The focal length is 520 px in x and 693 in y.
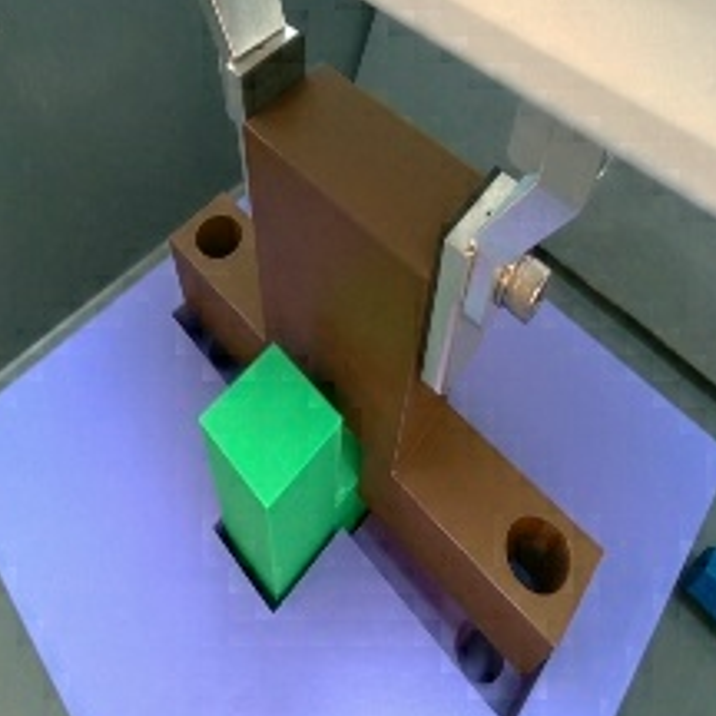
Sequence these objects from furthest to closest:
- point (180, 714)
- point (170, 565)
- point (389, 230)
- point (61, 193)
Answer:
point (61, 193) → point (170, 565) → point (180, 714) → point (389, 230)

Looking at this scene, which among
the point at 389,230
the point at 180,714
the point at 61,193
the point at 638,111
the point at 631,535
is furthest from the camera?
the point at 61,193

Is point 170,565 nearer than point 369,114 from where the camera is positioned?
No

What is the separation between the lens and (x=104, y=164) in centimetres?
27.8

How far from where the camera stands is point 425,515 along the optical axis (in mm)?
162

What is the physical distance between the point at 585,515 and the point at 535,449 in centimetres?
2.6

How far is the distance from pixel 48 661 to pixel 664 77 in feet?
0.63

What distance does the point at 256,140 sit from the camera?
0.427 ft

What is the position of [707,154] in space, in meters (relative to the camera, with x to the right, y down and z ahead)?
(0.041, -0.018, 0.064)

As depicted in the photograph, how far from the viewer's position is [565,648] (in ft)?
0.58

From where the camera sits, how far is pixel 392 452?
0.516 feet

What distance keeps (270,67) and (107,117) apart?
18.6cm

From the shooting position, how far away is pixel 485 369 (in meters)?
0.23

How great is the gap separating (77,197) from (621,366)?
28.0cm

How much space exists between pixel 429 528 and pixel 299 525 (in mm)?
41

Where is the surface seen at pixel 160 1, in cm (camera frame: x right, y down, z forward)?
(-10.6, -14.4, 27.4)

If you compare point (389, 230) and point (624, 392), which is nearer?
point (389, 230)

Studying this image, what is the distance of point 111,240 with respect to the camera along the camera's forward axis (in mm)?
294

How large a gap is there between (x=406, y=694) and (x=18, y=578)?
5.32 inches

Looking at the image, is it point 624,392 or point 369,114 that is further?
point 624,392

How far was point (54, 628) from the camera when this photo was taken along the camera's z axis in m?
0.16

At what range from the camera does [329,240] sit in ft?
0.42

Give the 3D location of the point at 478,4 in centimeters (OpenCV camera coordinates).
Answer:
(1.7, -3.7, 7.5)
